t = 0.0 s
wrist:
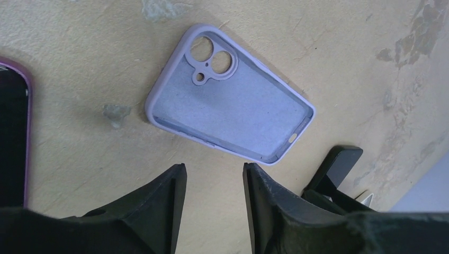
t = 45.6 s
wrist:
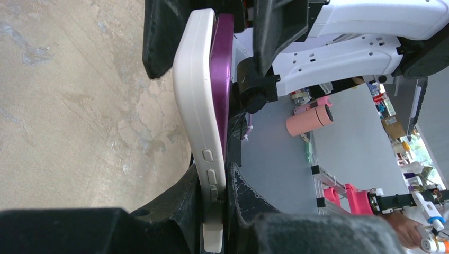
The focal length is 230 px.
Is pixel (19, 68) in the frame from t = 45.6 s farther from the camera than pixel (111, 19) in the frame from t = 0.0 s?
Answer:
yes
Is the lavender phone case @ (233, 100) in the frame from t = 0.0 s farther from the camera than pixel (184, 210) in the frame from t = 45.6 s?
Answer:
yes
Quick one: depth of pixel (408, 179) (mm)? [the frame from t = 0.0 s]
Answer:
571 mm
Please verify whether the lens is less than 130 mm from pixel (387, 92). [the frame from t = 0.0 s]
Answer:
no
